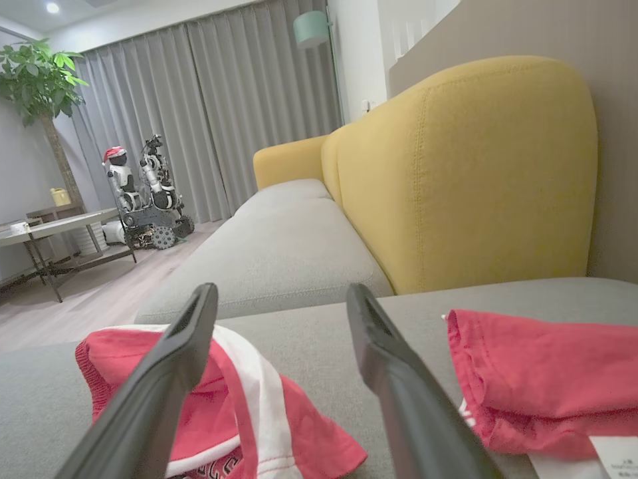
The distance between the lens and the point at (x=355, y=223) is 4 ft.
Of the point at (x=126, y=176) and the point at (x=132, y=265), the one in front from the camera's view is the point at (x=132, y=265).
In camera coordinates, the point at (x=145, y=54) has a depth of 11 ft.
